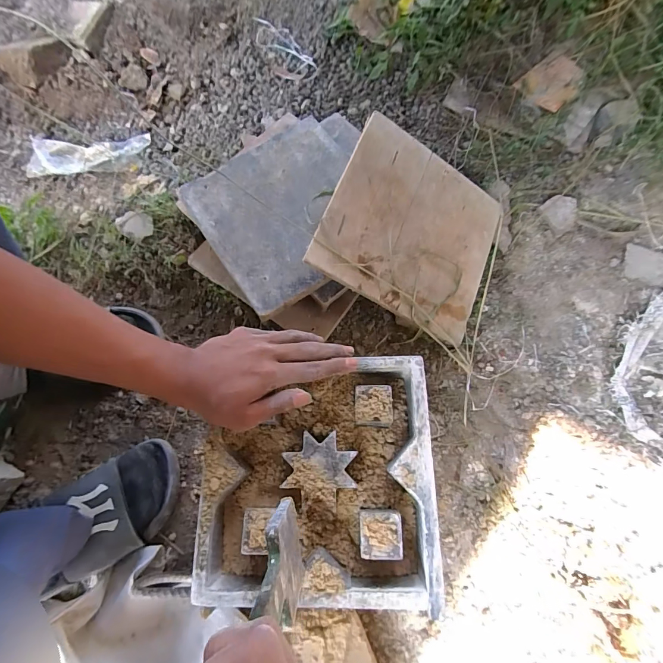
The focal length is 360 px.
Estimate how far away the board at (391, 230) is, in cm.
50.7
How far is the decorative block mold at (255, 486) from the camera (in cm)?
37.3
